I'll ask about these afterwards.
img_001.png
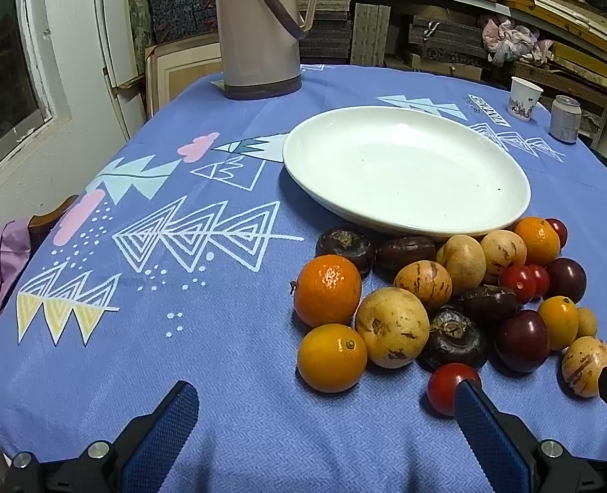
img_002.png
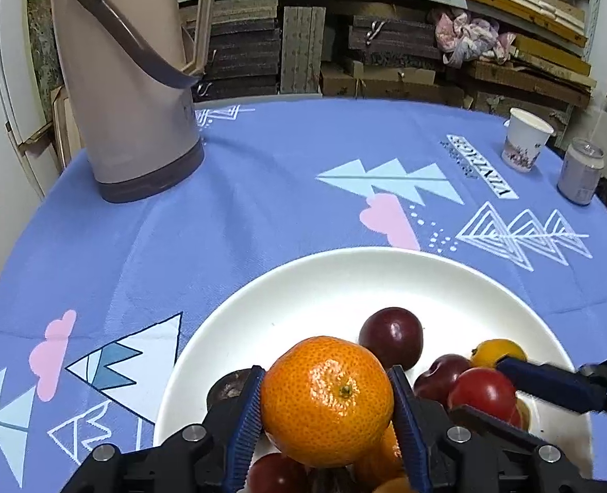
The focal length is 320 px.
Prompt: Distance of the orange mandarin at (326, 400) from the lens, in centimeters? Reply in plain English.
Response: Along the camera's viewing axis, the orange mandarin at (326, 400) is 8.5 centimeters out.

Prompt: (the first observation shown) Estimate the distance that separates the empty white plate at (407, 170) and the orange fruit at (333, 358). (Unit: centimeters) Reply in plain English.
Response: The direct distance between the empty white plate at (407, 170) and the orange fruit at (333, 358) works out to 24.4 centimeters.

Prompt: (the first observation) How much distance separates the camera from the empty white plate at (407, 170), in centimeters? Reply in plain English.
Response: Along the camera's viewing axis, the empty white plate at (407, 170) is 32.5 centimeters out.

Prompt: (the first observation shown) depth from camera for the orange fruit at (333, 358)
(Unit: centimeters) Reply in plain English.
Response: The orange fruit at (333, 358) lies at roughly 15.0 centimeters from the camera.

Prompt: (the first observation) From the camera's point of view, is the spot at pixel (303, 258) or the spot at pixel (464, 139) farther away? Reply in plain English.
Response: In terms of distance to the camera, between the spot at pixel (464, 139) and the spot at pixel (303, 258) the larger belongs to the spot at pixel (464, 139).

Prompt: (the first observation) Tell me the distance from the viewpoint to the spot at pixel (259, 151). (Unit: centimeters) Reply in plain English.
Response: Judging by eye, the spot at pixel (259, 151) is 38.5 centimeters from the camera.

